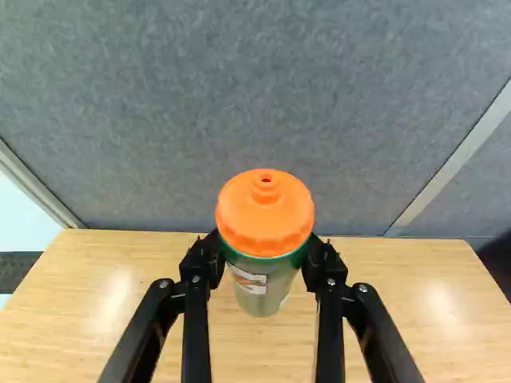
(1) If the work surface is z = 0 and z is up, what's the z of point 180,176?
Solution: About 16.3 centimetres
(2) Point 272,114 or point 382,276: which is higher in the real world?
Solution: Point 272,114
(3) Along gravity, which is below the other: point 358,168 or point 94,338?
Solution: Point 94,338
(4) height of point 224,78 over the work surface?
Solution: About 33.9 centimetres
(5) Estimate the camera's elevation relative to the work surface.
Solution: About 42.1 centimetres
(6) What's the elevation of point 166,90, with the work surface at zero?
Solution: About 32.2 centimetres
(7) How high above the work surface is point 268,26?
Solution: About 39.5 centimetres
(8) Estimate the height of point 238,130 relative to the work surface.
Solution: About 26.4 centimetres
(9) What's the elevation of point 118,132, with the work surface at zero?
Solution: About 25.6 centimetres
